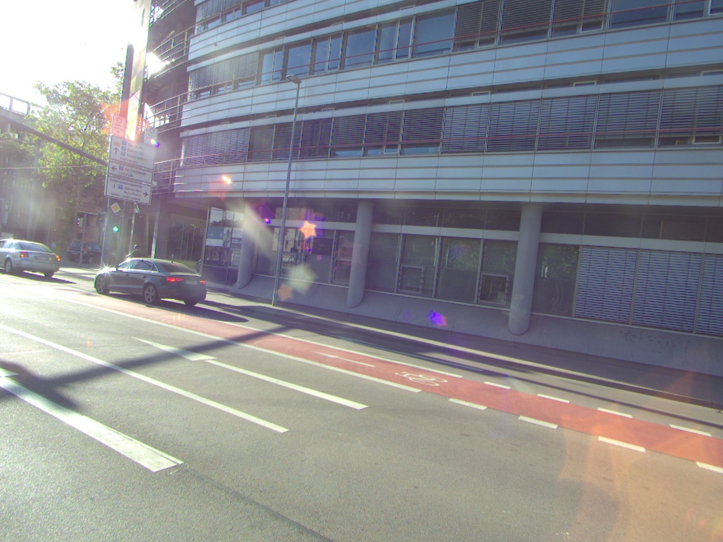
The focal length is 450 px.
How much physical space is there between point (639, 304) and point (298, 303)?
11694 millimetres

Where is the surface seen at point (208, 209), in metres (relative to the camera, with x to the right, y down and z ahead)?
(-9.38, -3.62, 27.22)

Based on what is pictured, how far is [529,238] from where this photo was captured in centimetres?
1385

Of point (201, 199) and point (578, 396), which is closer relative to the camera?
point (578, 396)

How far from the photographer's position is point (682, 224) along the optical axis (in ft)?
42.2

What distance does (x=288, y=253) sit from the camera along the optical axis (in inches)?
774

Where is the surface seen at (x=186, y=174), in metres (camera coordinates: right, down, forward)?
(-8.71, -4.62, 22.12)

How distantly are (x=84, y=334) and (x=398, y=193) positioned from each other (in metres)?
10.7

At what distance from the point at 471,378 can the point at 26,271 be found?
19605 millimetres

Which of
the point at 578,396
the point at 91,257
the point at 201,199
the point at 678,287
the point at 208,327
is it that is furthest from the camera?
the point at 91,257

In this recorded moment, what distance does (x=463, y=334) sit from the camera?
47.6ft

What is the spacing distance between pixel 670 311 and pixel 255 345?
37.6ft

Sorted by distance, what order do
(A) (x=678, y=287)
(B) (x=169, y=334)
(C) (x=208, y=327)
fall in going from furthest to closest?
(A) (x=678, y=287) > (C) (x=208, y=327) > (B) (x=169, y=334)

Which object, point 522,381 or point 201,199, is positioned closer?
point 522,381

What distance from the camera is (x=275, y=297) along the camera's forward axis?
1753 centimetres

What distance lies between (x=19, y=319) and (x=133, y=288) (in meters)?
5.74

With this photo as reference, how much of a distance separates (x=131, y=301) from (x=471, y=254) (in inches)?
453

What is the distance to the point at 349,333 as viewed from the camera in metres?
13.7

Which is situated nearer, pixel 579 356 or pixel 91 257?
pixel 579 356

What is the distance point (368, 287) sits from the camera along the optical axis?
17.4 m

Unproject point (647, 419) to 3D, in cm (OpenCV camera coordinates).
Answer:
(463, 232, 726)

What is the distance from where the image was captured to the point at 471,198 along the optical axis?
14.4 meters

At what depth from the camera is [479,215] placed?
15509 millimetres
